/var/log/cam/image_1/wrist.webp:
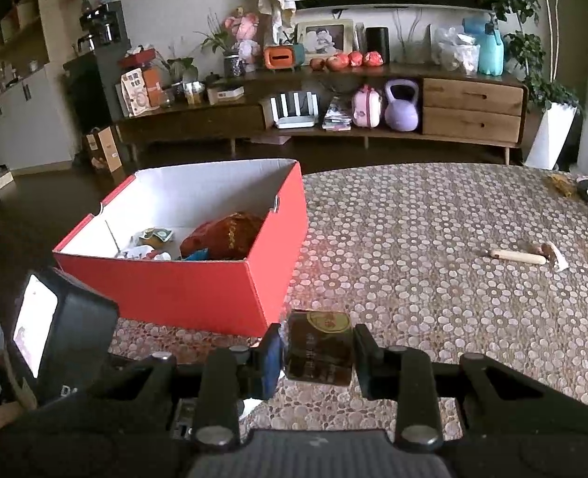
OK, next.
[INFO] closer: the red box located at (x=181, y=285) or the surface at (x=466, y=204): red box located at (x=181, y=285)
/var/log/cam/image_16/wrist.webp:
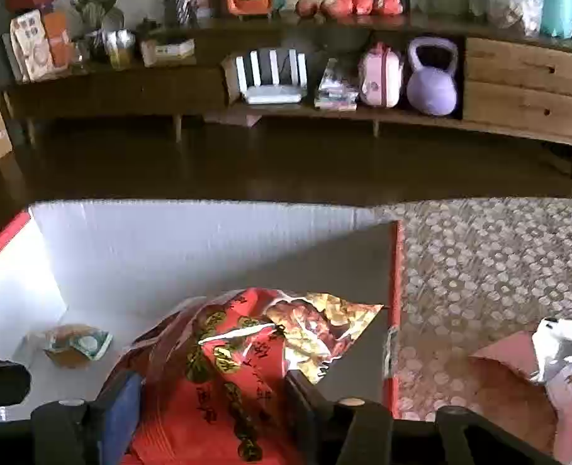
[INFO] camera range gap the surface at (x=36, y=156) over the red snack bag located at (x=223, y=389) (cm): 189.2
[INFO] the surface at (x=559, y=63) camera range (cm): 128.0
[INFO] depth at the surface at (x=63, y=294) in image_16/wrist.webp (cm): 37.8
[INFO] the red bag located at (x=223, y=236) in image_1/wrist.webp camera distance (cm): 43.7
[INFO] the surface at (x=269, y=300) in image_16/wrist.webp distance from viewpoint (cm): 14.9
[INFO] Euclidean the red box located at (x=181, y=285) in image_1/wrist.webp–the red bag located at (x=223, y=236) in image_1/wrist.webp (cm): 11.7
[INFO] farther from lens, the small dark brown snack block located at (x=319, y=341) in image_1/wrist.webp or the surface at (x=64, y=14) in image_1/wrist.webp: surface at (x=64, y=14) in image_1/wrist.webp
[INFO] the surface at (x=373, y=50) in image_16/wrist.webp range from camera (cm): 154.1
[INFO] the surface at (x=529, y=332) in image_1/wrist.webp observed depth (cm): 30.5
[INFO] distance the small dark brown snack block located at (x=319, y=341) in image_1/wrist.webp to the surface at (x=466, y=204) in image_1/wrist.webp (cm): 48.5
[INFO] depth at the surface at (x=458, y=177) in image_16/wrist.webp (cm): 152.3
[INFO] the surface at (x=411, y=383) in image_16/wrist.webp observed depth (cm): 31.2
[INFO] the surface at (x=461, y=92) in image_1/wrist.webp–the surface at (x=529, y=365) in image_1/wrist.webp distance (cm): 151.0
